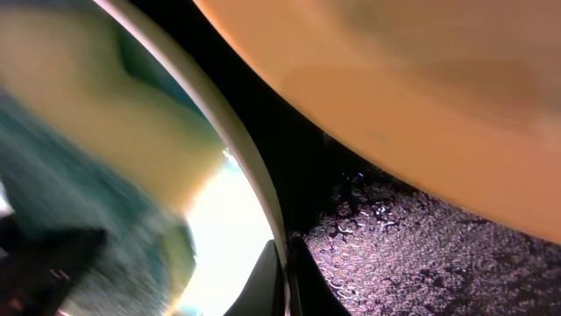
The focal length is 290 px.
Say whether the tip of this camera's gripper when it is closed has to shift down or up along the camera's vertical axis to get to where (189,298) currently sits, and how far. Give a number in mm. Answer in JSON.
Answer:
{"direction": "down", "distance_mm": 36}

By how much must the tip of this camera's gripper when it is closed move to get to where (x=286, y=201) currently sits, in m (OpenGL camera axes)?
(0.003, 0.019, -0.004)

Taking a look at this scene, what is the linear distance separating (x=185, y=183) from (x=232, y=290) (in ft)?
0.182

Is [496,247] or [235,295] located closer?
[496,247]

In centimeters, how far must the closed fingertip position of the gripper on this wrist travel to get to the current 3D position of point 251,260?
2.5

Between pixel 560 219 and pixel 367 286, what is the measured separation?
2.42 inches

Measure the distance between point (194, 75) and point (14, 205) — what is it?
121 mm

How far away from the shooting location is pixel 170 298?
143 mm

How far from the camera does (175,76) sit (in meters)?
0.084

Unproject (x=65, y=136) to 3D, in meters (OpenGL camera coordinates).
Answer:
(-0.087, 0.008, -0.116)

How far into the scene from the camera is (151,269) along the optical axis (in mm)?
138

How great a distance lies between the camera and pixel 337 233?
3.87 inches

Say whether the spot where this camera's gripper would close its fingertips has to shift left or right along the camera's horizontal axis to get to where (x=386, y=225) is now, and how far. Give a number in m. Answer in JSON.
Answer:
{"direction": "right", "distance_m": 0.035}

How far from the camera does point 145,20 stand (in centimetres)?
8.2

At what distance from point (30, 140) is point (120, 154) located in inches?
1.74

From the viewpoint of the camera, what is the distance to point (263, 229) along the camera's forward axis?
107 mm

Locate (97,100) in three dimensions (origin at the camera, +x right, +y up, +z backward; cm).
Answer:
(-6.7, 2.1, -10.5)

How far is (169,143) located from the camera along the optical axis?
0.105 m

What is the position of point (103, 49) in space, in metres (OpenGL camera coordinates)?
(-0.059, 0.036, -0.096)

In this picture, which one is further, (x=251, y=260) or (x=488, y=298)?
(x=251, y=260)

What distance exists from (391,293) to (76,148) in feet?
0.450

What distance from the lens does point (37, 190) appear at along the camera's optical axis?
0.131 m

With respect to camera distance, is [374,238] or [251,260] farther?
[251,260]

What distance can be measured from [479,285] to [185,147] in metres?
0.108

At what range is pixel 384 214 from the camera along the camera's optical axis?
89 millimetres
